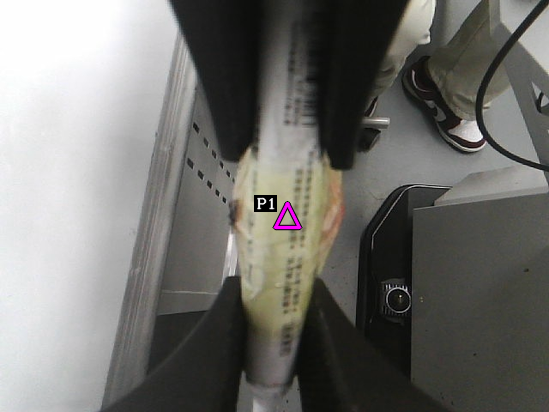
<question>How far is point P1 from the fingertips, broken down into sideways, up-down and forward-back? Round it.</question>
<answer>0.00 m to the right, 0.04 m up, 0.02 m back.</answer>
